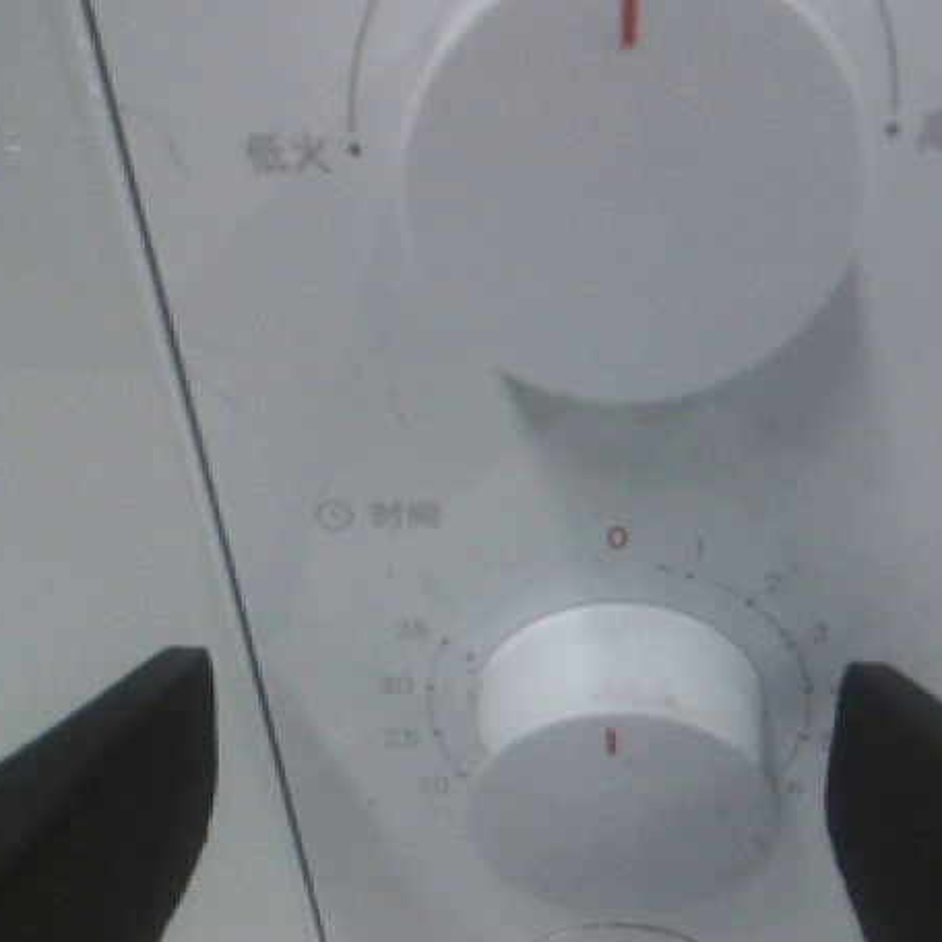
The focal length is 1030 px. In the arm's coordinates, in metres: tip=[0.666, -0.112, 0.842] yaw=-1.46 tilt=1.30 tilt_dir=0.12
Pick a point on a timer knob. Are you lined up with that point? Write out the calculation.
Timer knob: pixel (622, 790)
Where the gripper would land if lowered straight down: (535, 726)
Gap right in the picture: about 0.009 m
Gap up in the picture: about -0.006 m
Picture right, in the arm's axes = (cos(yaw), sin(yaw)) = (cos(-1.46), sin(-1.46)) = (0.111, -0.994)
Picture up, in the arm's axes = (-sin(yaw), cos(yaw)) = (0.994, 0.111)
Move = gap right * picture right + gap up * picture up = 0.009 * (0.111, -0.994) + (-0.006) * (0.994, 0.111) = (-0.005, -0.010) m
Goal = tip + move = (0.666, -0.112) + (-0.005, -0.010) = (0.661, -0.122) m
Length of the move = sqrt((-0.005)^2 + (-0.010)^2) = 0.011 m
Lined up (within 0.02 m)? 0.011 < 0.02, so yes
